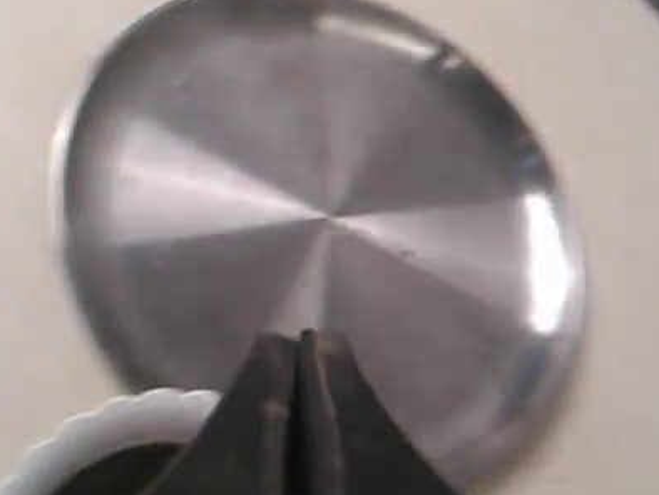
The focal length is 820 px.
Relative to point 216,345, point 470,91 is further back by 3.4 in.
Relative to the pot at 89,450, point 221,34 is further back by 5.7 in.
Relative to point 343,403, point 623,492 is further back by 12.4 in.
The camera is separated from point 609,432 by 16.5 in.
